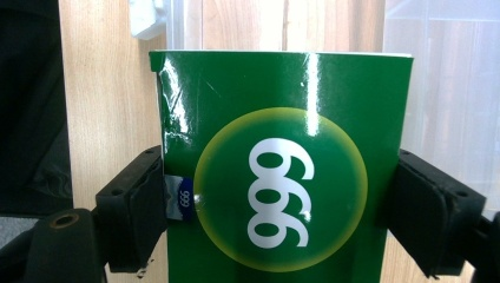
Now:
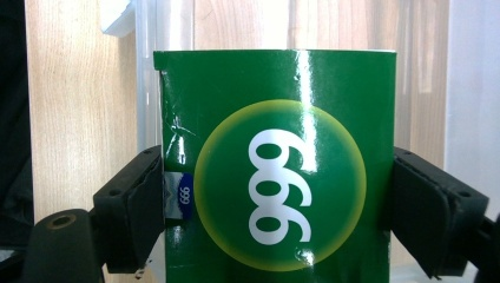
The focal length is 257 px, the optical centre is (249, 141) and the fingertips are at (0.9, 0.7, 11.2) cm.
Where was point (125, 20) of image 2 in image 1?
[153, 30]
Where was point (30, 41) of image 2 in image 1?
[64, 38]
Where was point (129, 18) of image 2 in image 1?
[157, 28]
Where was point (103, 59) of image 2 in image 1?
[125, 54]
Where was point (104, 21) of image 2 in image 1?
[134, 28]
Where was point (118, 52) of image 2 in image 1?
[138, 48]
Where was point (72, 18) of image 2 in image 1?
[99, 18]
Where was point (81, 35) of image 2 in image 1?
[107, 33]
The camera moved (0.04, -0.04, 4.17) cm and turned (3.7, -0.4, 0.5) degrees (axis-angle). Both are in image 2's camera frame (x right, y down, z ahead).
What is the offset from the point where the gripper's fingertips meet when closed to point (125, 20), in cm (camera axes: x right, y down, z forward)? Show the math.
In image 1: (153, 30)
Lens distortion: small
Without the rotation = (153, 30) rotated by (-3.7, 0.4, -0.5) degrees = (157, 50)
Parallax in x = 157 - 125 = 32 px
Pixels from centre = 157 - 249 = -92 px
Depth = (focal length * move right - pixels from centre * move ahead) / parallax = (257 * 0.04 - (-92) * 4.17) / 32 = (10.28 - (-383.64)) / 32 = 393.92 / 32 = 12.3 cm
Right of the camera = (x - centre x) * depth / focal length = (125 - 249) * 12.3 / 257 = -5.9 cm
Down from the camera = (y - centre y) * depth / focal length = (20 - 141) * 12.3 / 257 = -5.8 cm
Offset = (right, down, depth) - fingertips = (-5.9, -5.8, 12.3) - (0.9, 0.7, 11.2) = (-6.8, -6.5, 1.1) cm
Between the fingers? no
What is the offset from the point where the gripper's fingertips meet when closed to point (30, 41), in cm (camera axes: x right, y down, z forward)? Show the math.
In image 1: (64, 38)
Lens distortion: small
Without the rotation = (64, 38) rotated by (-3.7, 0.4, -0.5) degrees = (70, 59)
Parallax in x = 70 - 30 = 40 px
Pixels from centre = 70 - 249 = -179 px
Depth = (focal length * move right - pixels from centre * move ahead) / parallax = (257 * 0.04 - (-179) * 4.17) / 40 = (10.28 - (-746.43)) / 40 = 756.71 / 40 = 18.9 cm
Right of the camera ~ -16.3 cm
Down from the camera ~ -7.4 cm
Offset = (right, down, depth) - fingertips = (-16.3, -7.4, 18.9) - (0.9, 0.7, 11.2) = (-17.2, -8.1, 7.7) cm
Between the fingers? no
